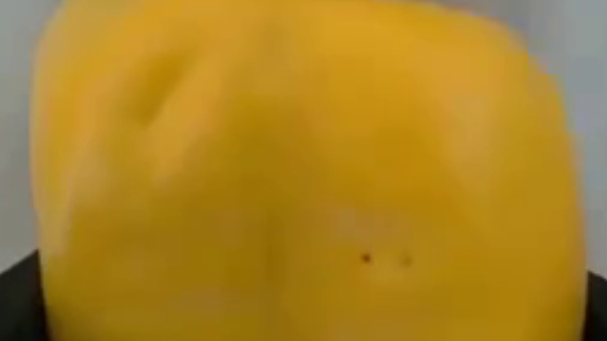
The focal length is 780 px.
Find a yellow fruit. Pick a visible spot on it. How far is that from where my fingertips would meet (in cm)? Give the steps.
Where the fingertips would meet: pixel (300, 280), depth ≈ 10.9 cm
Yellow fruit: pixel (308, 176), depth ≈ 8.0 cm
Ahead = object depth - fingertip depth = 8.0 - 10.9 = -2.9 cm
Right of the fingertips ≈ -0.2 cm
Down from the fingertips ≈ -1.6 cm
Total distance = √(ahead² + right² + down²) = √((-2.9)² + (-0.2)² + (-1.6)²) = 3.3 cm
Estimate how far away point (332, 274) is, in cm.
8.0
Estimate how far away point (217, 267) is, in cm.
8.0
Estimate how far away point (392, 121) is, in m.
0.08
